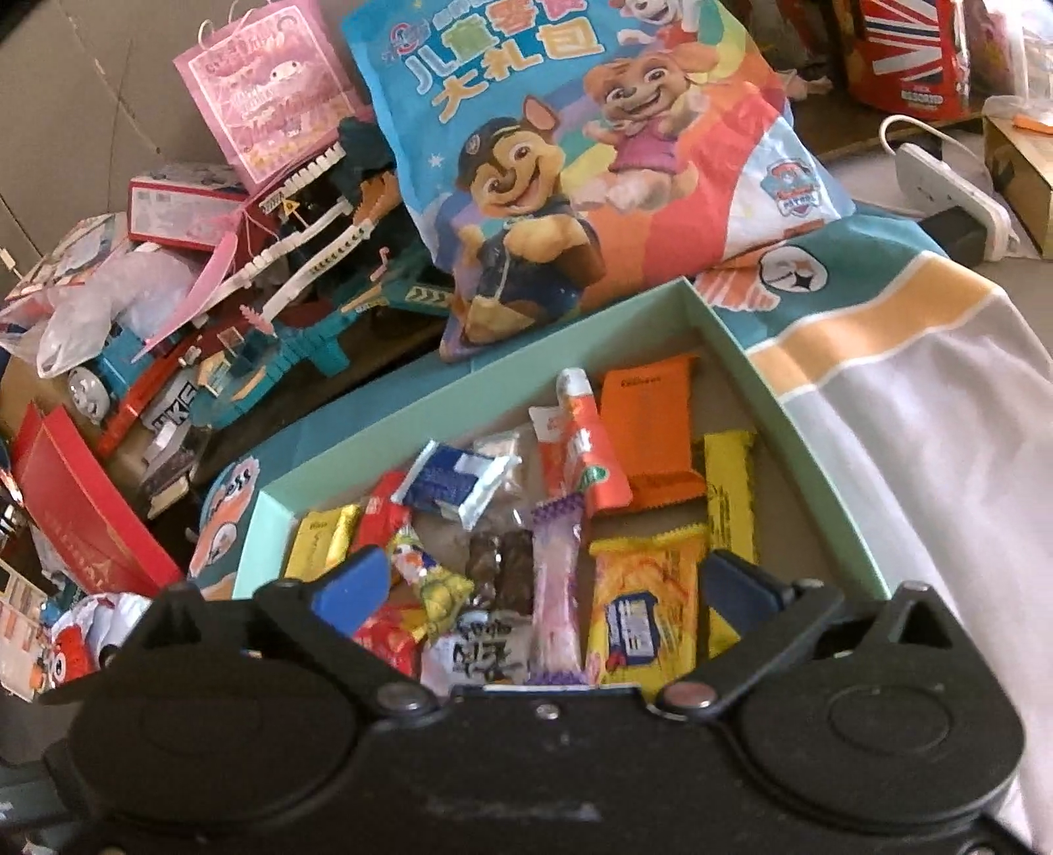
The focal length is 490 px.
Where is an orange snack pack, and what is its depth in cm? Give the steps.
Position in the image: (645, 414)
Edge pixels: (610, 437), (690, 429)
Size in the image = sqrt((690 - 610)**2 + (437 - 429)**2) = 80 px
Real size ~ 4.6 cm
Distance from the camera = focal length * real size / size in the image = 490 * 4.6 / 80 = 28.2 cm
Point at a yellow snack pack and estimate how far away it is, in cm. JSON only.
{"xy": [645, 604], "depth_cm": 21.2}
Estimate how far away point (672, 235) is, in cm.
34.2
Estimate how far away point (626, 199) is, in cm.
33.8
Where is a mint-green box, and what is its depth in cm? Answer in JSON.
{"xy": [663, 321], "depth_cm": 31.2}
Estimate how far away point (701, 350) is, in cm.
30.7
